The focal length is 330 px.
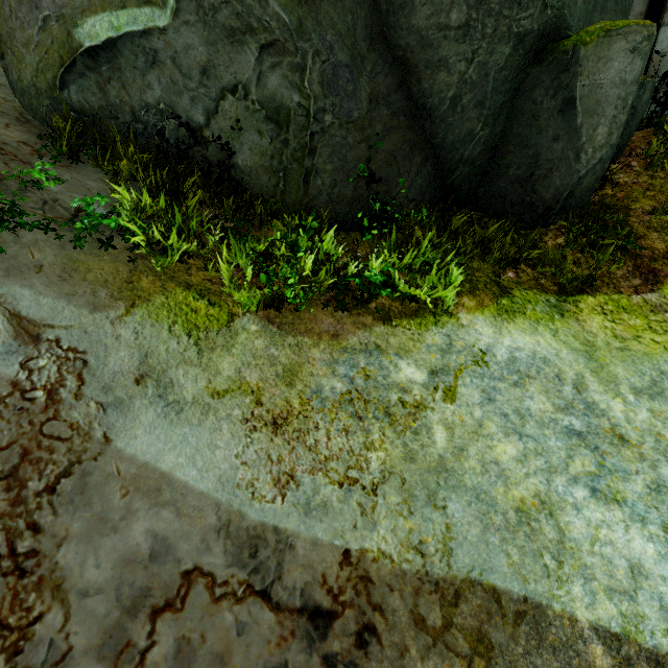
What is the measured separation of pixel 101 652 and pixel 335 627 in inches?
56.0

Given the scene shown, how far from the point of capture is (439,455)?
294 cm

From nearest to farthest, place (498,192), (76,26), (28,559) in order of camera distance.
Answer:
(28,559), (76,26), (498,192)

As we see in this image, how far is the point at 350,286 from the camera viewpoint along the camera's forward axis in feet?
13.1

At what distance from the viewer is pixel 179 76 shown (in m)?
4.12

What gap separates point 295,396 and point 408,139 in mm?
4103

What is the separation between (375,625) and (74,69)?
255 inches

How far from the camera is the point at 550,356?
3641 mm

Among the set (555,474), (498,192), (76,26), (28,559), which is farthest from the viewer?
(498,192)

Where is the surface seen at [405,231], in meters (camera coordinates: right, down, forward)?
(1.02, -1.46, 4.75)

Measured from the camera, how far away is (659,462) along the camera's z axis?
2.89 meters

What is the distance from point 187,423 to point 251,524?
0.94m

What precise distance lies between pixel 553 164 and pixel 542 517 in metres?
4.52

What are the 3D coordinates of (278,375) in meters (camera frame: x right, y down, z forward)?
(-0.53, 0.39, 3.16)

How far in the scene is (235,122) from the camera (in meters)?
4.35

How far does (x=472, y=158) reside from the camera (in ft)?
17.0

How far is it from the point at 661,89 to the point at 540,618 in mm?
9541

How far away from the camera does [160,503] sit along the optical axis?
95.7 inches

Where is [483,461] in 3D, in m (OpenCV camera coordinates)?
(1.31, 1.12, 2.92)

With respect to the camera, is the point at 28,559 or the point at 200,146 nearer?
the point at 28,559

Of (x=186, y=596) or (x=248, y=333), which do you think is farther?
(x=248, y=333)

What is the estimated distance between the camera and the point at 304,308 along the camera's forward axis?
370 cm

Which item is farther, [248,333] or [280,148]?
[280,148]
